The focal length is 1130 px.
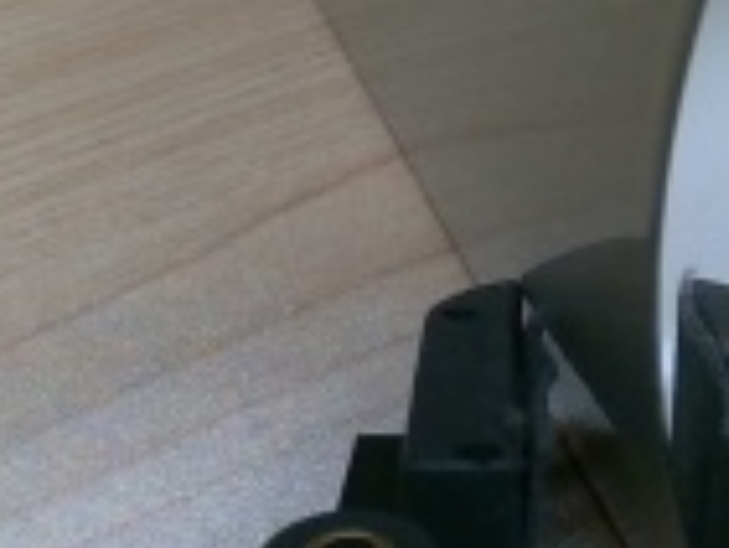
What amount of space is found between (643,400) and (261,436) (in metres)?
0.046

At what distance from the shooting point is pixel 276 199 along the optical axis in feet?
0.434

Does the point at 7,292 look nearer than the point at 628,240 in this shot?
No

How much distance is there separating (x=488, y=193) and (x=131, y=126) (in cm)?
5.7

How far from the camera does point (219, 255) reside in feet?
0.420

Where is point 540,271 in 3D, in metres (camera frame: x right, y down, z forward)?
(0.015, 0.000, 0.093)

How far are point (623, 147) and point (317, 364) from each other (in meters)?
0.055

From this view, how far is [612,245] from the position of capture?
0.258 ft

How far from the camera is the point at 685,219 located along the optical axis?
121 millimetres

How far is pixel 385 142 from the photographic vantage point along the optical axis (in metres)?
0.136

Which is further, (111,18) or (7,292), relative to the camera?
(111,18)

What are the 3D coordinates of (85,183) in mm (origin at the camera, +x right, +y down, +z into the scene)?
(-32, -10, 135)

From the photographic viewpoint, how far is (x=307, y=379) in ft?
0.390

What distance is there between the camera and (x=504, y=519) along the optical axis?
0.070 m

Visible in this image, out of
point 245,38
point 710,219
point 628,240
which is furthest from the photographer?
point 245,38

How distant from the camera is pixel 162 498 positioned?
0.112 meters

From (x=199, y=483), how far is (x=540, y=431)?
39mm

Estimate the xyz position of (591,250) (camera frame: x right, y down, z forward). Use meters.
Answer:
(0.017, -0.002, 0.082)

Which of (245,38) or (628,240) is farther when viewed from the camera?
(245,38)

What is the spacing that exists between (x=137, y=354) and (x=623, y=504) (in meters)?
0.054

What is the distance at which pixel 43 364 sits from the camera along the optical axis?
0.398 ft

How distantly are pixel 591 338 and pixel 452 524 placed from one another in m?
0.023

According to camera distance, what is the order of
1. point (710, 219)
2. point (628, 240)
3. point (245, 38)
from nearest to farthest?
point (628, 240)
point (710, 219)
point (245, 38)
